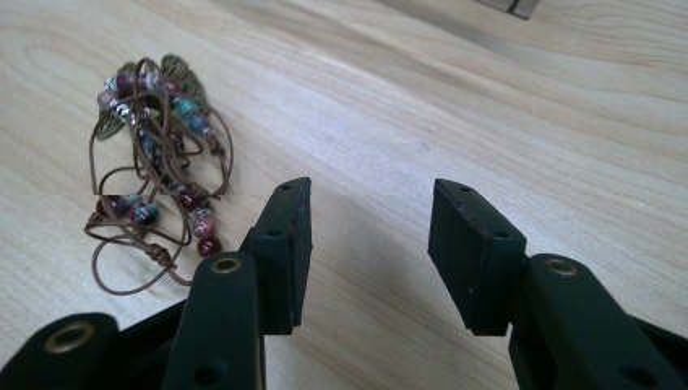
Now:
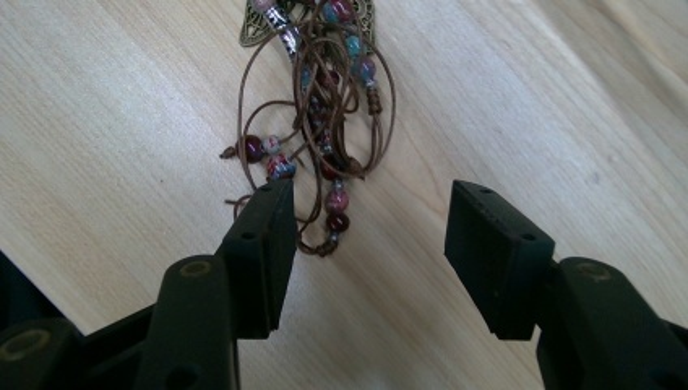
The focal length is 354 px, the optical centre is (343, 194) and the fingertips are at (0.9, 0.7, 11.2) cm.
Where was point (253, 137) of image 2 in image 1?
[112, 195]
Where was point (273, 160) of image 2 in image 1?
[133, 207]
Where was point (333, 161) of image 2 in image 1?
[186, 194]
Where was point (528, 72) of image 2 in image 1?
[335, 92]
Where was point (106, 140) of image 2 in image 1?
out of view
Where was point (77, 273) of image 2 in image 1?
out of view
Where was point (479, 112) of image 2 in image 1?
[308, 129]
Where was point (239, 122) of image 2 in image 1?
[94, 187]
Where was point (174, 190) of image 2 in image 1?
[42, 274]
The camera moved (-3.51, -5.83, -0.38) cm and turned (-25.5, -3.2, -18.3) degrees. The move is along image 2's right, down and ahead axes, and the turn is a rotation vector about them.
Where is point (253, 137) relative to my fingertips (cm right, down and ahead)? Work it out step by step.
Same point in image 1: (112, 195)
Lens distortion: small
Corrected for the turn = (112, 195) rotated by (25.5, 3.2, 18.3) degrees = (146, -51)
Shift in y = -51 − 137 = -188 px
Pixels from centre = -51 − 194 = -245 px
Depth = (focal length × move down − pixels from centre × move ahead) / shift = (354 × (-5.83) − (-245) × (-0.38)) / (-188) = (-2063.82 − 93.1) / (-188) = -2156.92 / (-188) = 11.5 cm
Right of the camera = (x − centre x) × depth / focal length = (253 − 343) × 11.5 / 354 = -2.9 cm
Down from the camera = (y − centre y) × depth / focal length = (137 − 194) × 11.5 / 354 = -1.9 cm
From the fingertips = (right, down, depth) − fingertips = (-2.9, -1.9, 11.5) − (0.9, 0.7, 11.2) = (-3.8, -2.6, 0.3) cm
If I closed now, would that point be between the fingertips? no
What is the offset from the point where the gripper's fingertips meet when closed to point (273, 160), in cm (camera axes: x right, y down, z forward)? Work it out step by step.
Same point in image 1: (133, 207)
Lens distortion: small
Corrected for the turn = (133, 207) rotated by (25.5, 3.2, 18.3) degrees = (167, -28)
Shift in y = -28 − 160 = -188 px
Pixels from centre = -28 − 194 = -222 px
Depth = (focal length × move down − pixels from centre × move ahead) / shift = (354 × (-5.83) − (-222) × (-0.38)) / (-188) = (-2063.82 − 84.36) / (-188) = -2148.18 / (-188) = 11.4 cm
Right of the camera = (x − centre x) × depth / focal length = (273 − 343) × 11.4 / 354 = -2.3 cm
Down from the camera = (y − centre y) × depth / focal length = (160 − 194) × 11.4 / 354 = -1.1 cm
From the fingertips = (right, down, depth) − fingertips = (-2.3, -1.1, 11.4) − (0.9, 0.7, 11.2) = (-3.2, -1.8, 0.2) cm
If I closed now, would that point be between the fingertips? maybe
